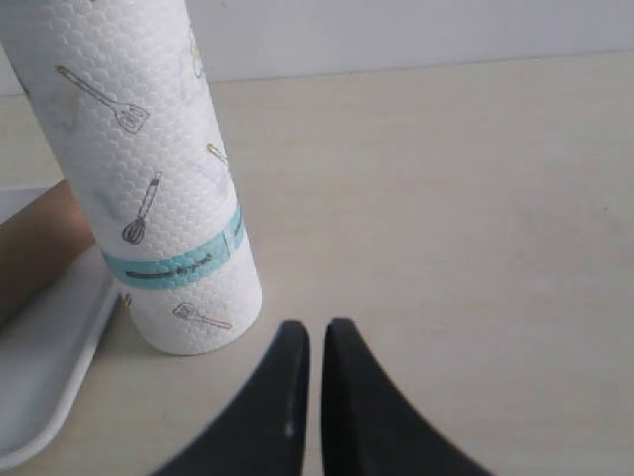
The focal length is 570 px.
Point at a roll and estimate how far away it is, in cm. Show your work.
Position in the image: (148, 152)
Edges: (59, 165), (210, 94)
Apparent size = √((210 − 59)² + (165 − 94)²) = 167 px
Real size ≈ 7.9 cm
Distance from the camera = focal length × real size ÷ apparent size = 570 × 7.9 ÷ 167 = 27.0 cm
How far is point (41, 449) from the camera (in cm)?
29.7
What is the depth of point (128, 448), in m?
0.299
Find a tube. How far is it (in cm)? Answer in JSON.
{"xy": [8, 266], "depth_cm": 37.4}
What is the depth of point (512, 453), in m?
0.276
